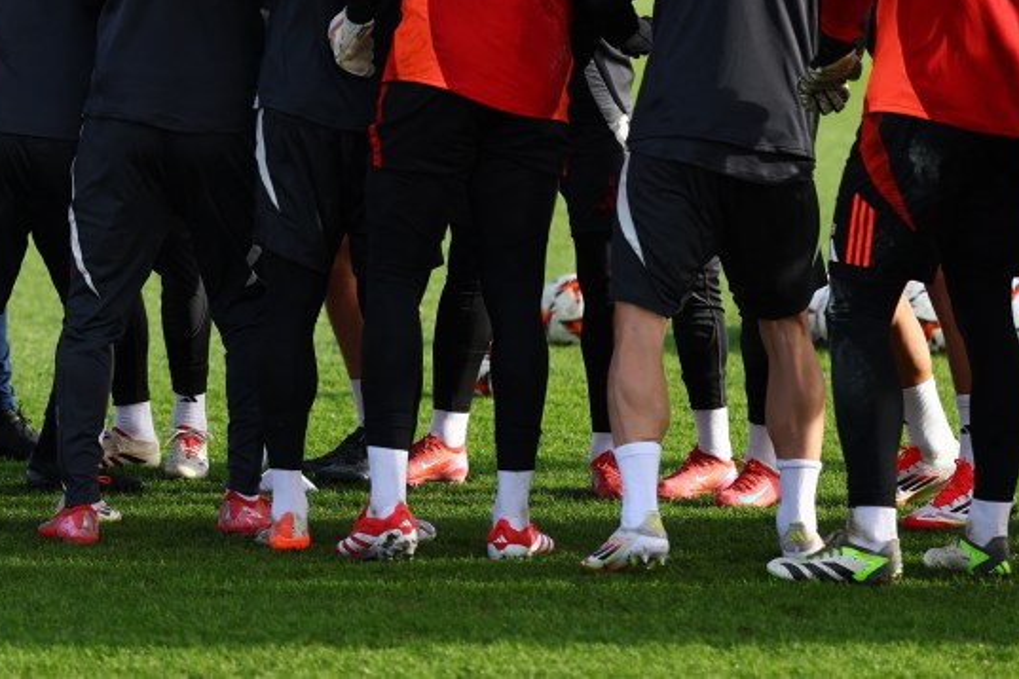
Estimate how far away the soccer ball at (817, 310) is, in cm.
1668.7
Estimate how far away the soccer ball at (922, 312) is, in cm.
1620.3
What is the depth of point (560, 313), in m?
17.06
